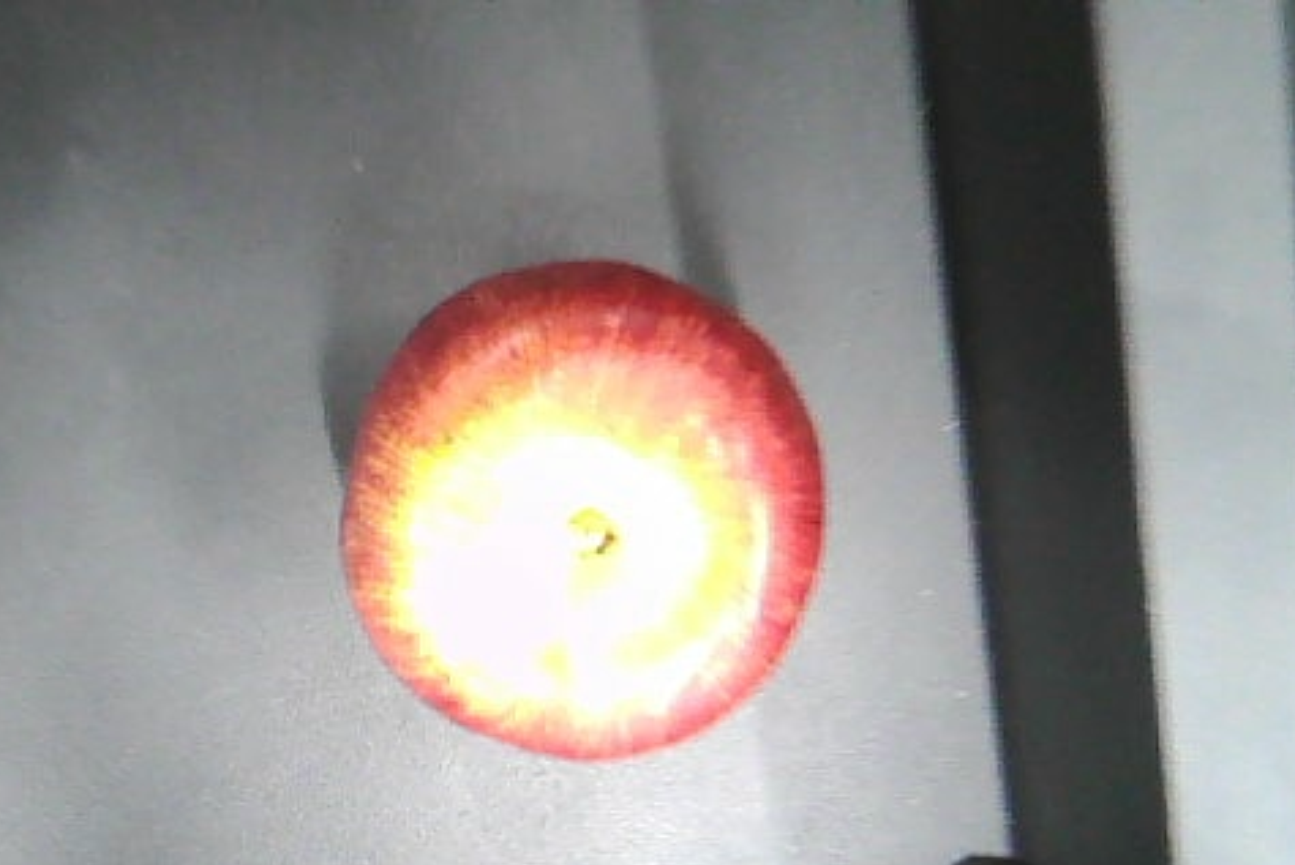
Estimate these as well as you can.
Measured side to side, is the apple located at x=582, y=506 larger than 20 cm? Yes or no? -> no
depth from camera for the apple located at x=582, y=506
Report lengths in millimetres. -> 186
